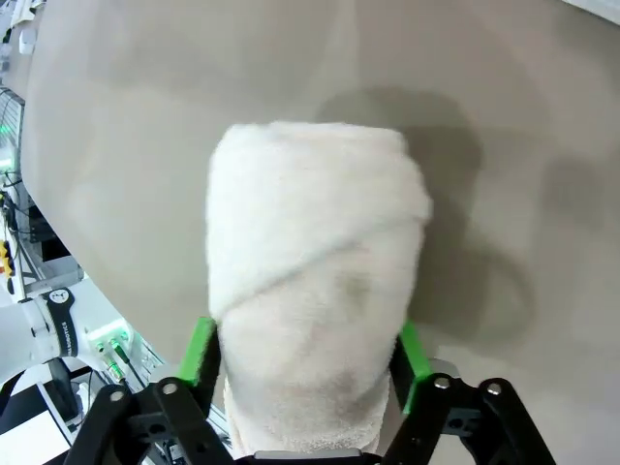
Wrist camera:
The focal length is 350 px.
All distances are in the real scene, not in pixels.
How far is it from the spot at pixel (555,204) over to the spot at pixel (112,135)?
32.3 centimeters.
The spot at pixel (545,390) is how far from the camera?
12.6 centimeters.
Q: distance between the spot at pixel (390,63) and the spot at pixel (201,39)?
13.2 centimeters.
Distance from the spot at pixel (200,400) to the spot at pixel (545,390)?
14.6 centimeters.
